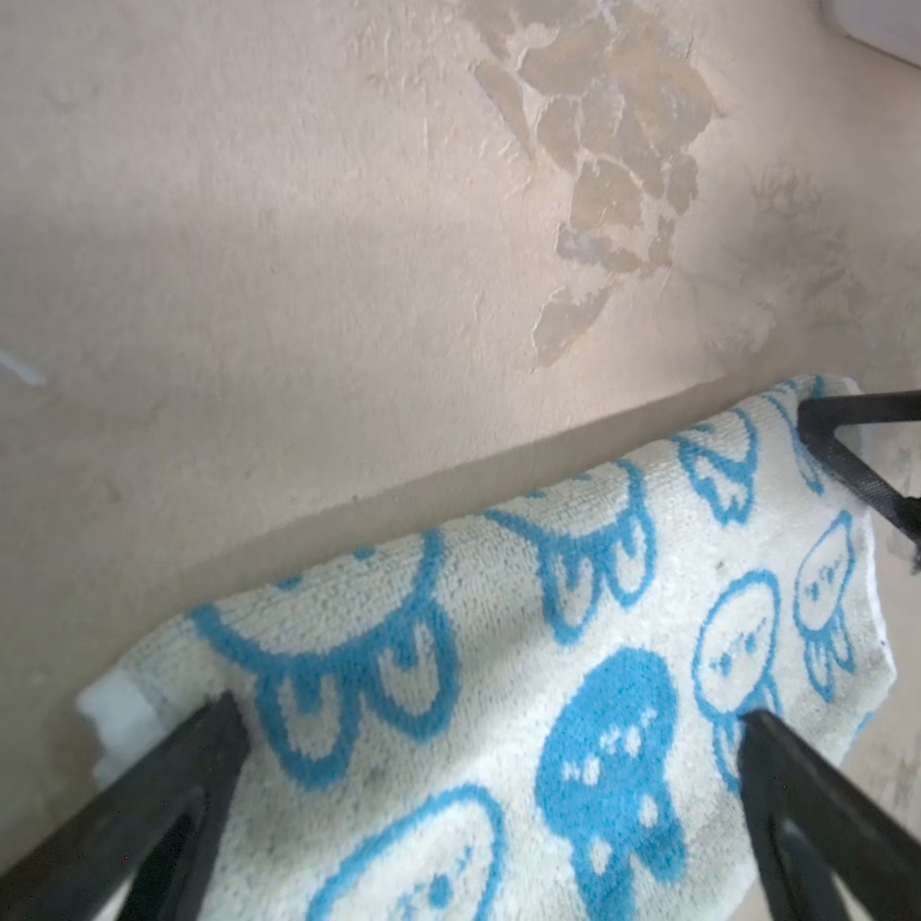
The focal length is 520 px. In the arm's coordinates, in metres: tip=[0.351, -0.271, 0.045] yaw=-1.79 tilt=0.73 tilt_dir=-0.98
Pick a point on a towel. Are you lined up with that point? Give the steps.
Towel: at (496, 622)
Where the gripper would land if lowered vertically: (440, 706)
Error right in the image: about 0.013 m
Error up in the image: about 0.014 m
Image right, in the arm's axes = (cos(yaw), sin(yaw)) = (cos(-1.79), sin(-1.79)) = (-0.217, -0.976)
Image up, in the arm's axes = (-sin(yaw), cos(yaw)) = (0.976, -0.217)
Move = error right * image right + error up * image up = 0.013 * (-0.217, -0.976) + 0.014 * (0.976, -0.217) = (0.011, -0.016) m
New position = tip + move = (0.351, -0.271) + (0.011, -0.016) = (0.362, -0.287) m
Distance to move = sqrt(0.011^2 + (-0.016)^2) = 0.019 m
Lined up (within 0.02 m)? 0.019 < 0.02, so yes
